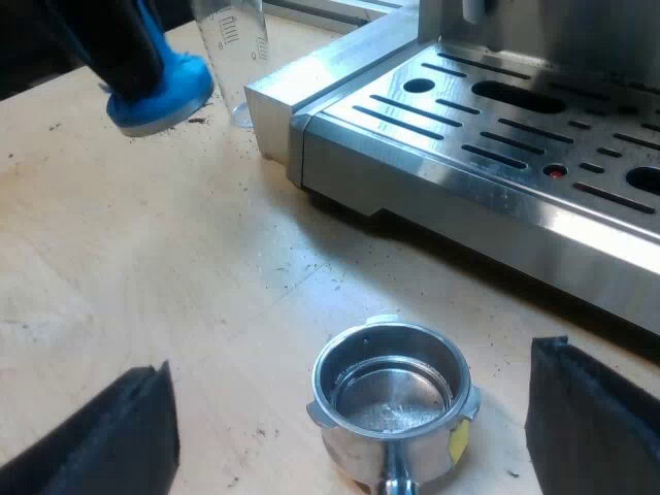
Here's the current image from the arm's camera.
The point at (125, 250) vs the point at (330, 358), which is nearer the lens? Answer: The point at (330, 358).
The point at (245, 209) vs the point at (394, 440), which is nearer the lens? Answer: The point at (394, 440).
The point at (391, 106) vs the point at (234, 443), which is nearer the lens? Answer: The point at (234, 443).
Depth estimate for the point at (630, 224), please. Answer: 10.1 inches.
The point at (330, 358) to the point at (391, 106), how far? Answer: 6.8 inches.
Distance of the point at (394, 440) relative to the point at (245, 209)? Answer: 8.8 inches.
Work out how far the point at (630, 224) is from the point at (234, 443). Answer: 7.4 inches.
